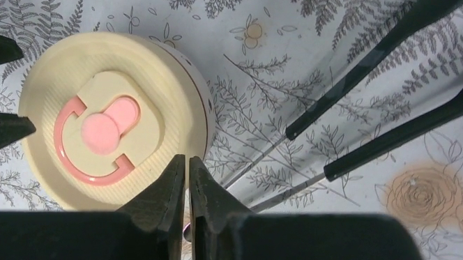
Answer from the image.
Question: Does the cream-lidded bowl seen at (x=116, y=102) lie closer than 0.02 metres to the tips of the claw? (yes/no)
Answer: No

